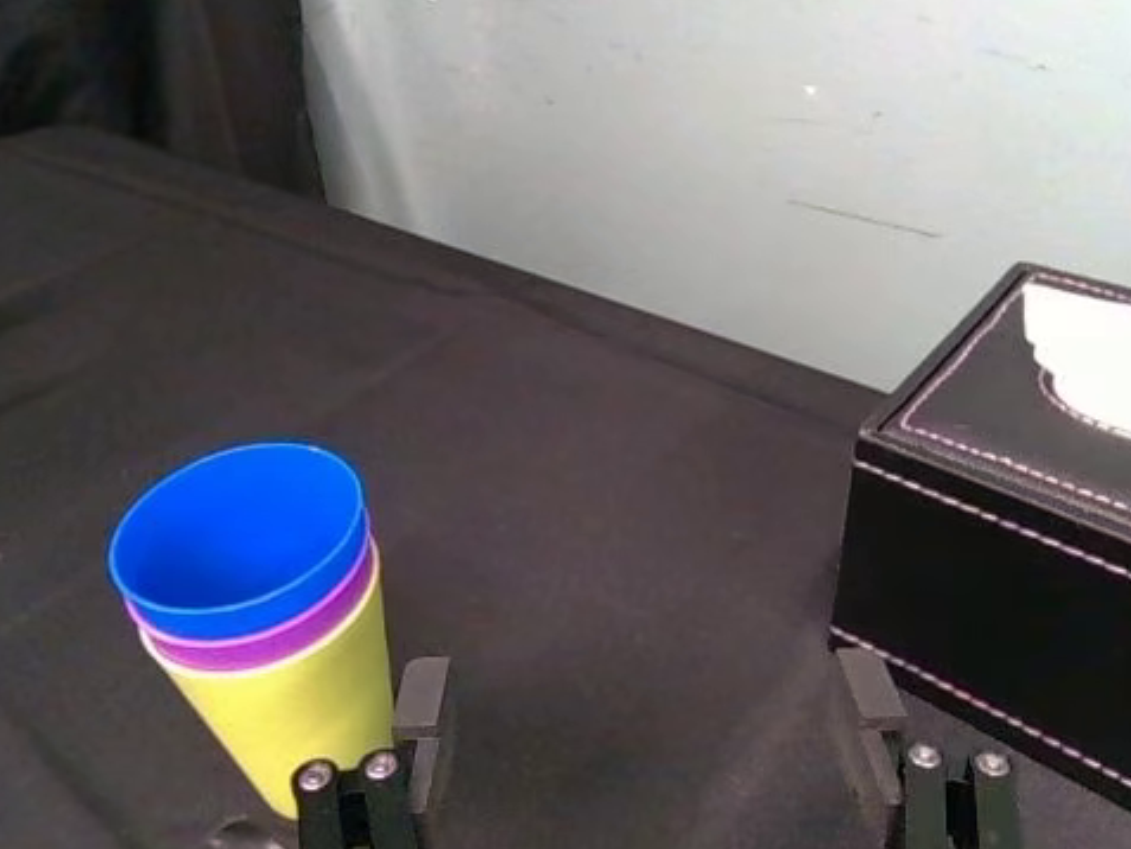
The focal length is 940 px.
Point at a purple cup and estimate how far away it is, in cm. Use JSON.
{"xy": [259, 648], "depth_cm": 22.3}
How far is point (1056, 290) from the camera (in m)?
0.291
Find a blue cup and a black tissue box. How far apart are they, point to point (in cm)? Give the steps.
Blue cup: at (245, 539), depth: about 27.4 cm
Black tissue box: at (1108, 598), depth: about 23.6 cm
Gap in the image plane: about 23.3 cm
Depth gap = 27.4 - 23.6 = 3.8 cm
Straight-line distance = sqrt(gap in the image plane^2 + depth gap^2) = sqrt(23.3^2 + 3.8^2) = 23.6 cm
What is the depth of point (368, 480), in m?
0.411
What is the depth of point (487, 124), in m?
0.905
